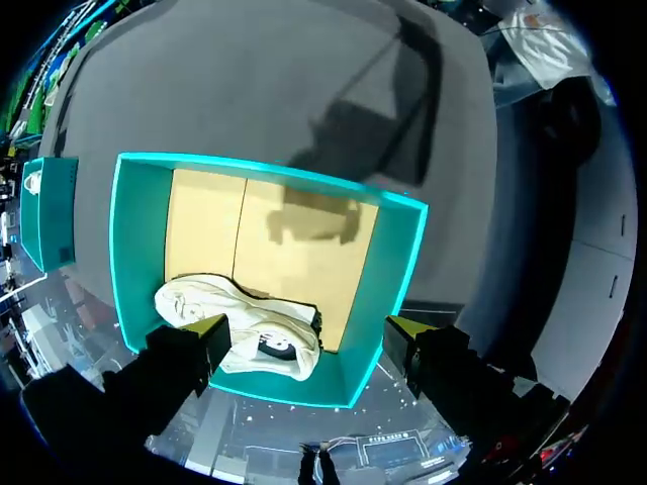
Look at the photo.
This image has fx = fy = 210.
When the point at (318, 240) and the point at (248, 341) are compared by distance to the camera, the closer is the point at (248, 341).
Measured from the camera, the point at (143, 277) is 260 mm away.
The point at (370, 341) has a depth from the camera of 255 mm.
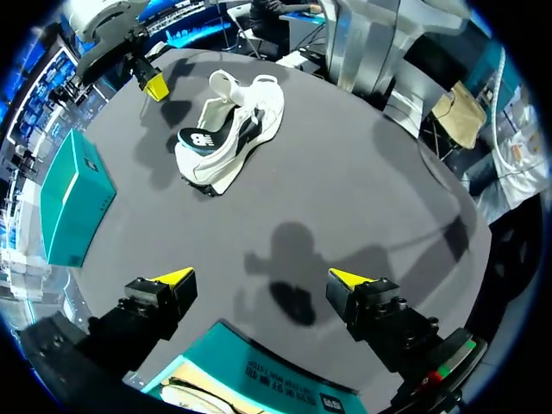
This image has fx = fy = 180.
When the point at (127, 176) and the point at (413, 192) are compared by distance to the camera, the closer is the point at (413, 192).
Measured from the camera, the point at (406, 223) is 299 mm away.
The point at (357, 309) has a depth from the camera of 69 mm.
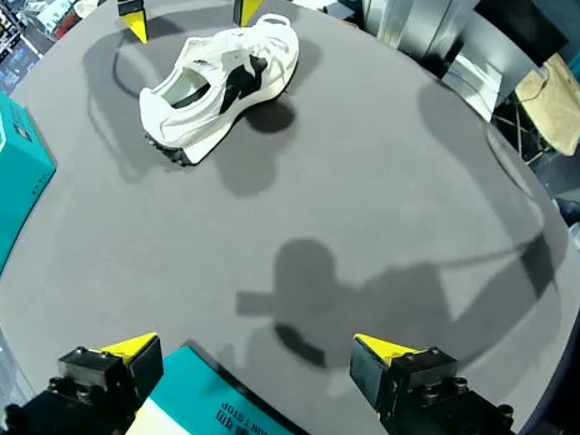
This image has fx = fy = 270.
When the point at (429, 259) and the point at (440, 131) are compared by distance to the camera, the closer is the point at (429, 259).
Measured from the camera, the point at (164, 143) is 288 mm away.
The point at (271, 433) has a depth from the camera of 224 mm.
